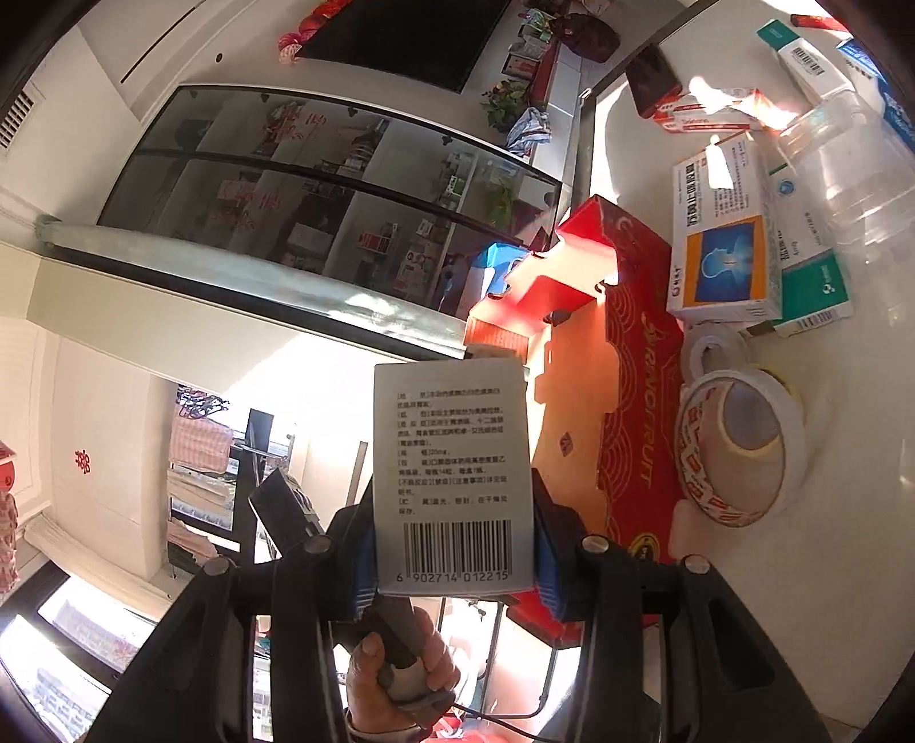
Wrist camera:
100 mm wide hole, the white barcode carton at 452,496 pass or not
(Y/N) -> Y.
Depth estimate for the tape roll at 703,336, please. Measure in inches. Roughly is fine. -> 7 in.
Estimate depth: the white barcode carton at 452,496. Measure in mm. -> 92 mm.
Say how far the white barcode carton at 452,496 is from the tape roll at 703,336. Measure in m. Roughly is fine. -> 0.19 m.
